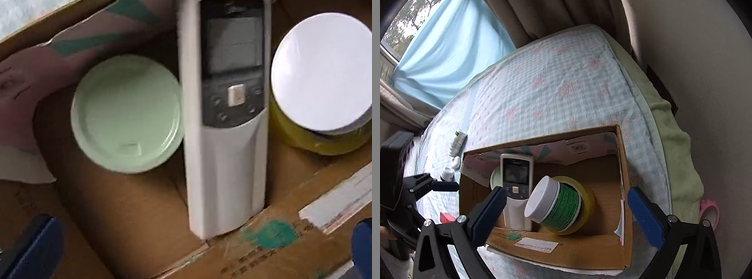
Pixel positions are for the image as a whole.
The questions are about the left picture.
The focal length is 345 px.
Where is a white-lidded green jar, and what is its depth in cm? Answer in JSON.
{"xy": [327, 81], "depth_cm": 18.2}
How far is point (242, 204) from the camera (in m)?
0.23
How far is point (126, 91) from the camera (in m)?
0.20
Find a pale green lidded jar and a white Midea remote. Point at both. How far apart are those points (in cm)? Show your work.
Pale green lidded jar: pixel (126, 113), depth ≈ 19.7 cm
White Midea remote: pixel (226, 110), depth ≈ 19.9 cm
Difference across the image ≈ 5.8 cm
Depth difference = 19.9 - 19.7 = 0.2 cm
Straight-line distance = sqrt(difference across the image^2 + depth difference^2) = sqrt(5.8^2 + 0.2^2) = 5.8 cm
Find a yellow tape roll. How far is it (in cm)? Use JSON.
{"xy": [342, 142], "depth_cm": 21.6}
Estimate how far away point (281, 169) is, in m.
0.26
